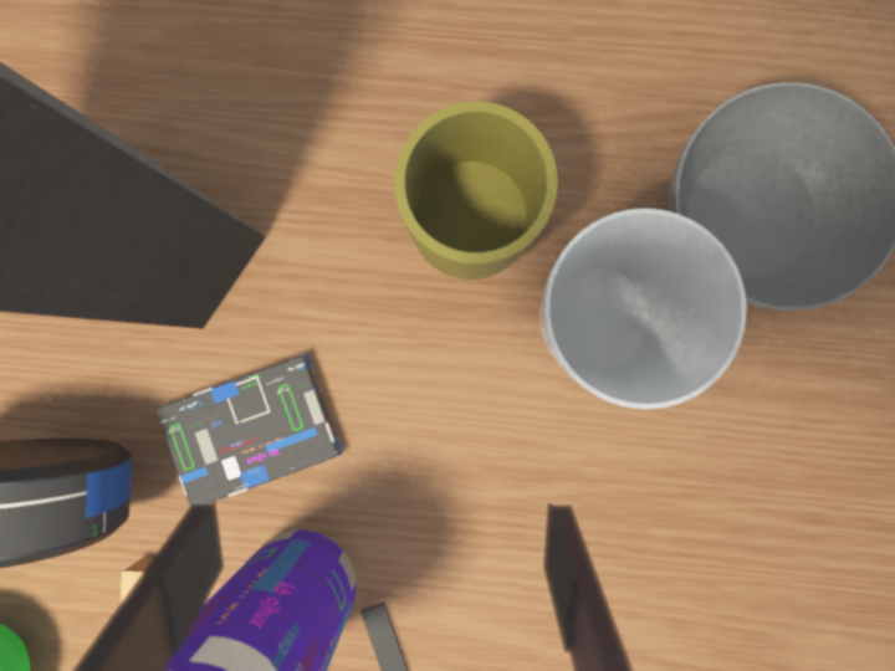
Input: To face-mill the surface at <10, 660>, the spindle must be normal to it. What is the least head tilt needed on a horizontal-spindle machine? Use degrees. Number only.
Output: 5
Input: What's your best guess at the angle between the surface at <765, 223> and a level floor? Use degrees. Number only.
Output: 0
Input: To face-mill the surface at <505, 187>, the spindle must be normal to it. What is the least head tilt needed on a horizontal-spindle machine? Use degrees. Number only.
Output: 90
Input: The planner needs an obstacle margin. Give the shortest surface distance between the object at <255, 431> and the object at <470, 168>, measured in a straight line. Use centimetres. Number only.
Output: 7.3
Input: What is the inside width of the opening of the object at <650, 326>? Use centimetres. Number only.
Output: 6.8
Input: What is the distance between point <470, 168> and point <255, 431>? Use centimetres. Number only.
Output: 16.1
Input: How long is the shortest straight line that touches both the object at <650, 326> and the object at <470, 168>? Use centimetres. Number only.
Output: 1.2
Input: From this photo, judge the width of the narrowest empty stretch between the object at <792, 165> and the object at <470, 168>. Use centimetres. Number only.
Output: 5.4
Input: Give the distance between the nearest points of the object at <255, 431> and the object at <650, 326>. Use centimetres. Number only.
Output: 10.7
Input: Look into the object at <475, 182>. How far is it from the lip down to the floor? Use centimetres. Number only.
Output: 5.5
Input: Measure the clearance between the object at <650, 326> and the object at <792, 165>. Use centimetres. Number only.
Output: 0.9
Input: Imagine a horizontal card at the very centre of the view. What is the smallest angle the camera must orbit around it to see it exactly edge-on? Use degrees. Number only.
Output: 88
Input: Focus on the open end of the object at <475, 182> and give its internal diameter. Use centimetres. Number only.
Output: 5.4
